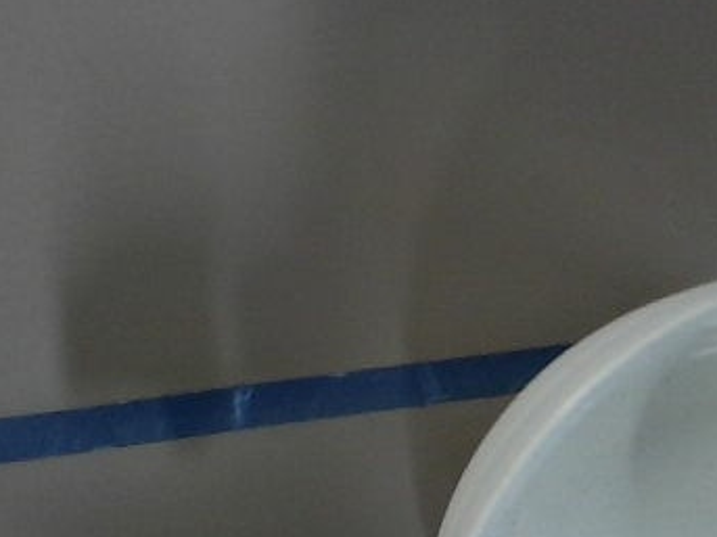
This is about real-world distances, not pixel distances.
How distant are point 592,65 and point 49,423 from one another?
140 mm

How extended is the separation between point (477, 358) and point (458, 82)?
0.197 ft

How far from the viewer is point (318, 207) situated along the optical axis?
20.8 centimetres

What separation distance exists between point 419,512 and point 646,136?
0.097 metres

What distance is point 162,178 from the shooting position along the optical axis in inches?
7.99

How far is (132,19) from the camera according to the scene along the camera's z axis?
19.9 centimetres

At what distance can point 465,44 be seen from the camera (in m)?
0.209

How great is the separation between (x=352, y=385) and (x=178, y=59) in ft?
0.259

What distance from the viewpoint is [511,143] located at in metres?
0.212

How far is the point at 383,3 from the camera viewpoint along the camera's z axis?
8.09 inches

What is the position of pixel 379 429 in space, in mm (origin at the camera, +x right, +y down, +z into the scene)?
(5, 36, 215)

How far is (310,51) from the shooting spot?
0.671 ft

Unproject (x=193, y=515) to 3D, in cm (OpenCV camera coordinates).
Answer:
(-3.6, 5.4, 21.1)

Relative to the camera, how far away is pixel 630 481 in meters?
0.220

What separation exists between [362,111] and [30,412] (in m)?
0.096

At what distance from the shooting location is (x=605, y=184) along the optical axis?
0.216 metres

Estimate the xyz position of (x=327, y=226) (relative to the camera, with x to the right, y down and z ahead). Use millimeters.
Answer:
(-7, -9, 208)

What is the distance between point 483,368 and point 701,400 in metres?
0.048
